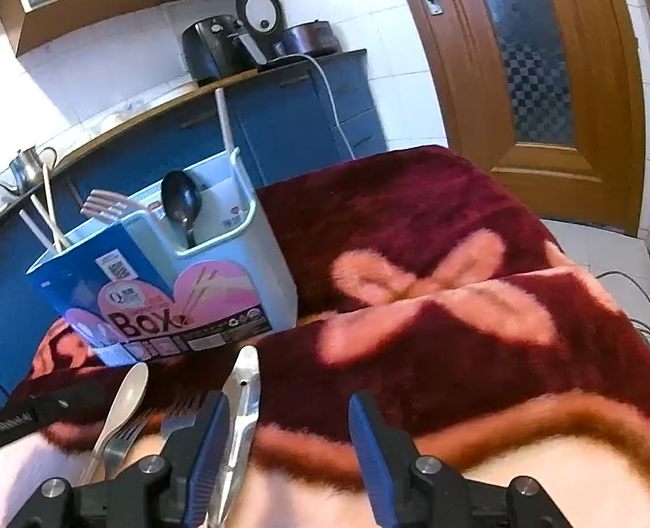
Question: Does the camera see the fork seen at (106,203) at a greater distance than pixel (139,282)? True or false?
Answer: false

Question: Can you tell me whether pixel (359,164) or the pale blue utensil holder seen at (169,280) is closer to the camera? Tell me briefly.
Answer: The pale blue utensil holder seen at (169,280).

Question: how far away is the dark spoon seen at (182,203) from the camera in this shot
I need it in metres. Tell me briefly.
Answer: Maybe 0.222 metres.

Question: How much extra depth does the wooden door seen at (529,62) have over the cream spoon seen at (126,400)? I need it in metres. Tell me briefly.
Answer: Around 0.754 metres deeper.

Question: Please give distance of the wooden door seen at (529,62) from the pale blue utensil holder seen at (169,280). I need it in metres. Tell me briefly.
Answer: Just about 1.377 metres.

Question: Camera distance of pixel (463,294)? I need it in metres. Tell me briefly.
Answer: Approximately 0.201 metres.

